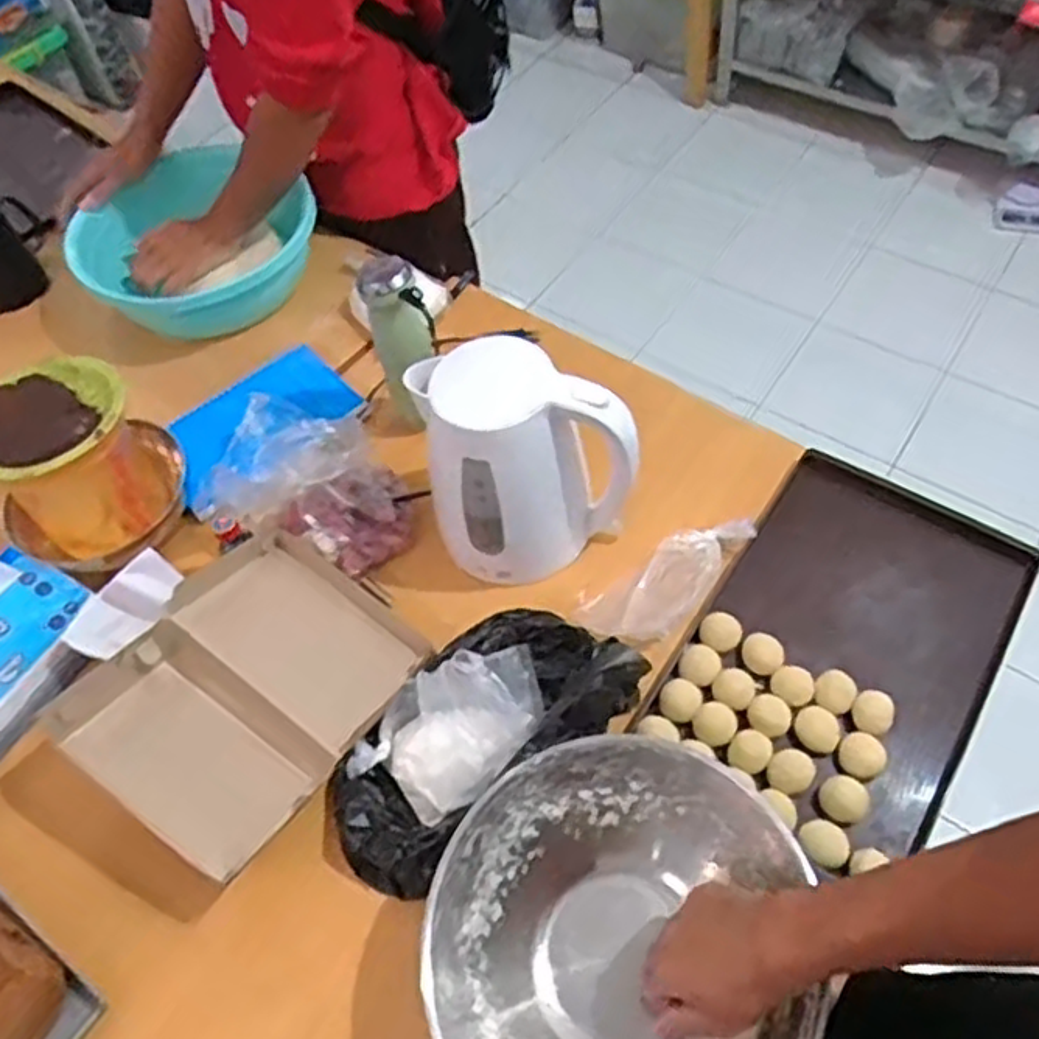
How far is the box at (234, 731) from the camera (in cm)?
77.5
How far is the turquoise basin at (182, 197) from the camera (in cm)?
104.9
